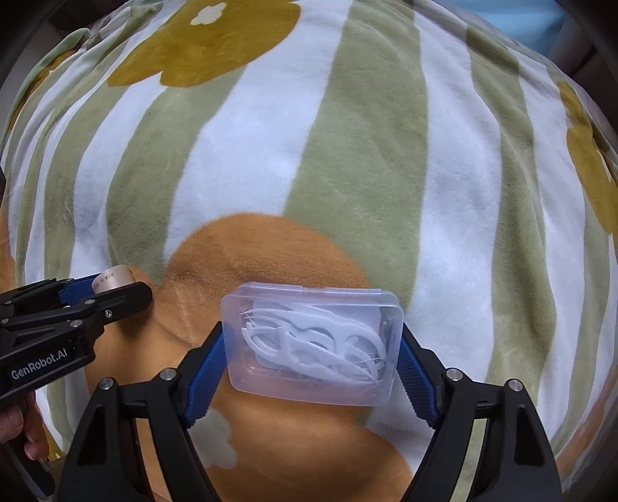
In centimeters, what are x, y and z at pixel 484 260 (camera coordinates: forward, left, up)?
(11.7, -10.9, 0.2)

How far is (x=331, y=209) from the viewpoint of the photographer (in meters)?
0.112

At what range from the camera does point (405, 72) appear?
123 mm

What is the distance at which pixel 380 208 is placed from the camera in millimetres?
114

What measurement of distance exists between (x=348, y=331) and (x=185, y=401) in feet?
0.244

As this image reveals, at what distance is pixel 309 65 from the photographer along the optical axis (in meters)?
0.124

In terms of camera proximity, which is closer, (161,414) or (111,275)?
(161,414)

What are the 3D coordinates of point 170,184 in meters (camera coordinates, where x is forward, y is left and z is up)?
(0.115, 0.082, 0.046)

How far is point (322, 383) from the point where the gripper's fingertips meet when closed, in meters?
0.034

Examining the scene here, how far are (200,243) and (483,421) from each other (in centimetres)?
20.3

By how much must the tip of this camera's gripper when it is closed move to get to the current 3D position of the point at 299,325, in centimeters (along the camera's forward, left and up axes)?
(-2.5, 0.6, 0.9)

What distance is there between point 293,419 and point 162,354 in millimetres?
93

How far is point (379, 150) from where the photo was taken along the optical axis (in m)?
0.118

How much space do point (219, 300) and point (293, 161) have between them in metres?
0.083

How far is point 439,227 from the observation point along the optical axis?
0.117 meters

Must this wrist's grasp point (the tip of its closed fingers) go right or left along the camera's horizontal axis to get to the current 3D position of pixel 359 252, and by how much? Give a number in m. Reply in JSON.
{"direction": "right", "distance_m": 0.023}

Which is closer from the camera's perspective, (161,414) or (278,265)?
(161,414)

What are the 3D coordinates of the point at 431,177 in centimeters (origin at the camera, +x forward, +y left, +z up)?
(11.9, -7.2, 5.1)

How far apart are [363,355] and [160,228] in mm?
130

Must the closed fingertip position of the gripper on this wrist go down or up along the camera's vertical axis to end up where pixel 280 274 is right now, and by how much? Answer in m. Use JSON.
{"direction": "up", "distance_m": 0.032}

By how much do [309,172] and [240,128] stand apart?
53mm

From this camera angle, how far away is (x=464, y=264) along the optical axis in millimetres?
116

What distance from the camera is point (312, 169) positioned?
0.115 meters

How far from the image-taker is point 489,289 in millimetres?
114
